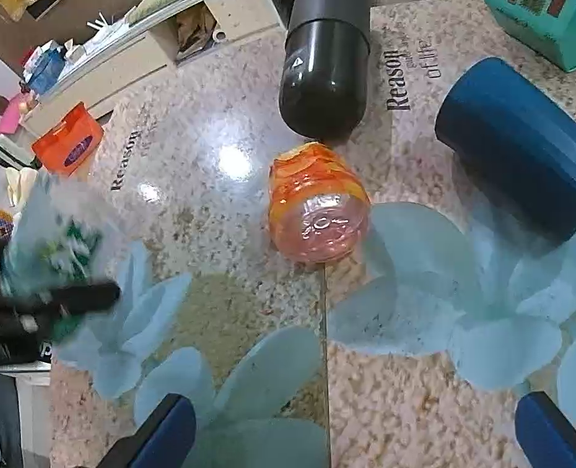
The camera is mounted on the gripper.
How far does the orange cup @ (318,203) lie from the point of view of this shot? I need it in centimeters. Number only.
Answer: 20.6
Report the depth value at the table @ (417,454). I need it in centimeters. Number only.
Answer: 17.7
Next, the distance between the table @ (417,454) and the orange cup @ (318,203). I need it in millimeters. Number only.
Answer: 152
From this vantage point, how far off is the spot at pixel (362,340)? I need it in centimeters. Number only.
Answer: 21.9
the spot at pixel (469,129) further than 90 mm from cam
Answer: yes
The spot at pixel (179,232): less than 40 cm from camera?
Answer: yes
